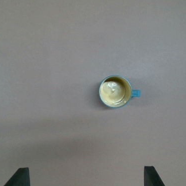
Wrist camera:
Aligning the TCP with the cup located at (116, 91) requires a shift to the right.
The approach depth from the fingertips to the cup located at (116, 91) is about 40.8cm.
